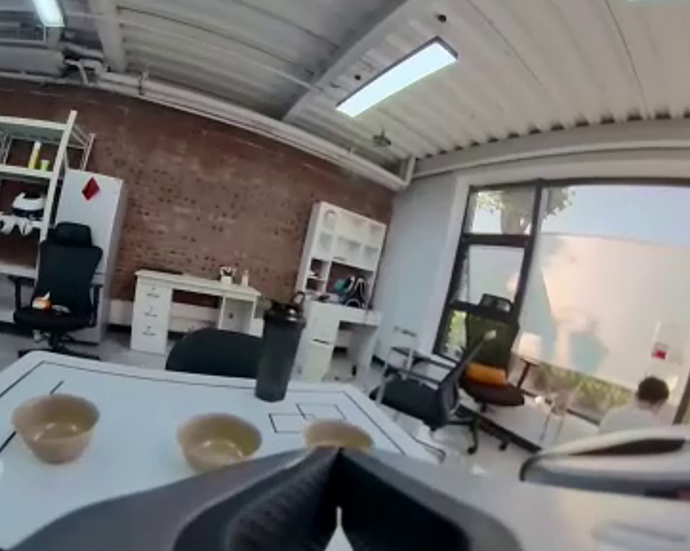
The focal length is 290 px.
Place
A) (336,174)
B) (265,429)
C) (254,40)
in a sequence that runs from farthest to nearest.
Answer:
(336,174), (254,40), (265,429)

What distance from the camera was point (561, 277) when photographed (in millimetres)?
2351

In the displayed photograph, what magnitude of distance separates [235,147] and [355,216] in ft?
5.30

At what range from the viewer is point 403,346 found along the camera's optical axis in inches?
132.57

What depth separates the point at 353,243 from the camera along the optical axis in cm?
357.7

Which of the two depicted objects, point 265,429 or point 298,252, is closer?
point 265,429

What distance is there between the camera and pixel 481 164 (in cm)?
298.8

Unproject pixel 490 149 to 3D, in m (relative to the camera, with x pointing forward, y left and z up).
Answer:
(2.781, -1.535, 1.345)

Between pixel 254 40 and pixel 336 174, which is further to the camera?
pixel 336 174

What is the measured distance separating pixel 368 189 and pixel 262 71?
201.7 centimetres

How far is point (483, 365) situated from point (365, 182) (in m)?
2.75

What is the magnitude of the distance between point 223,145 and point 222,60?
90.9 centimetres

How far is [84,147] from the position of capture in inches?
82.49

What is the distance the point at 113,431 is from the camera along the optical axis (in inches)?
12.40

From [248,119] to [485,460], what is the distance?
3699mm

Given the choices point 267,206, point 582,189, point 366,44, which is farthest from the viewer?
point 267,206

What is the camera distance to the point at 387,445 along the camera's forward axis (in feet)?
1.61

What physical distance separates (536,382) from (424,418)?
1.62m

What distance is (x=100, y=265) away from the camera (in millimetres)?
1948

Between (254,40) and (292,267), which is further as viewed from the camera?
(292,267)

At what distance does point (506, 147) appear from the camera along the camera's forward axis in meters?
2.63

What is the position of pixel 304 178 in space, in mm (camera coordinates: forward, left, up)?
(3444, 494, 1200)

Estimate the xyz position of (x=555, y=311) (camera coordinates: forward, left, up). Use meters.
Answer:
(2.322, -1.947, -0.301)
